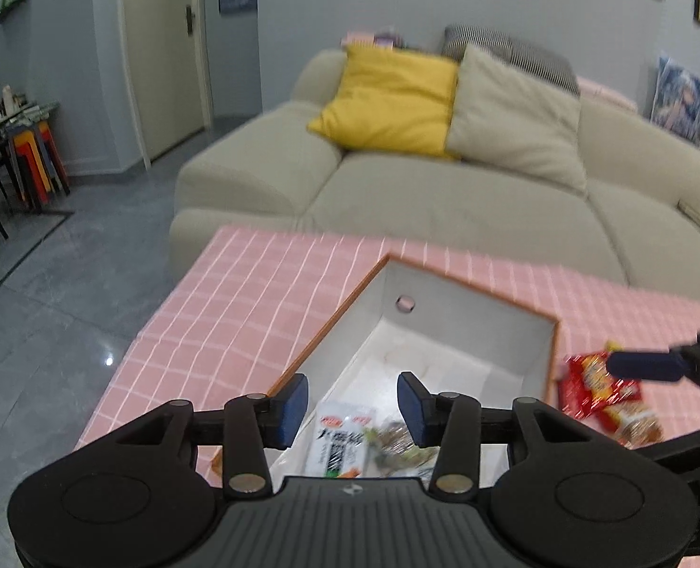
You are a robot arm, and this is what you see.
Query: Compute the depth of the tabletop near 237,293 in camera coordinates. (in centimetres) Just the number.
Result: 50.7
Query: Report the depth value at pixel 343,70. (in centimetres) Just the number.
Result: 104.3
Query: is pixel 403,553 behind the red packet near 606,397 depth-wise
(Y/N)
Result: N
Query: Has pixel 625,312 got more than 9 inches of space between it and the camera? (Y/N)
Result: Y
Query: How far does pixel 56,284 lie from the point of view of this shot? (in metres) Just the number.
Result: 1.119
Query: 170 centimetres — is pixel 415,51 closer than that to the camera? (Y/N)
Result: Y
